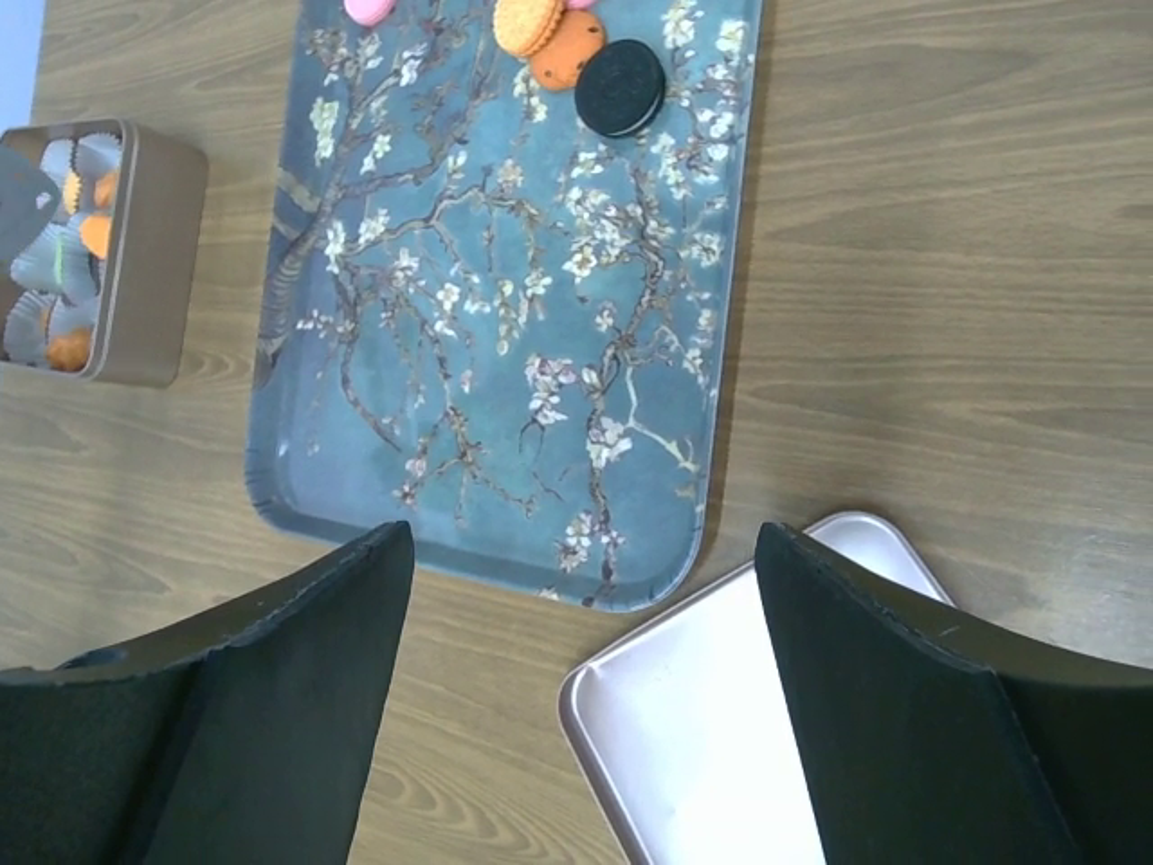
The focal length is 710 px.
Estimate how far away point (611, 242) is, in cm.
35.5
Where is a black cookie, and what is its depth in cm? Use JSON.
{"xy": [622, 80], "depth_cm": 34.6}
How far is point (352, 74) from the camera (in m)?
0.448
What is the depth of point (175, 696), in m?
0.067
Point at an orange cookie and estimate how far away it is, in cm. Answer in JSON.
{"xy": [559, 63], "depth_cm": 36.5}
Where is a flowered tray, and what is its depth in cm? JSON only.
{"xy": [490, 350], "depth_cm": 38.4}
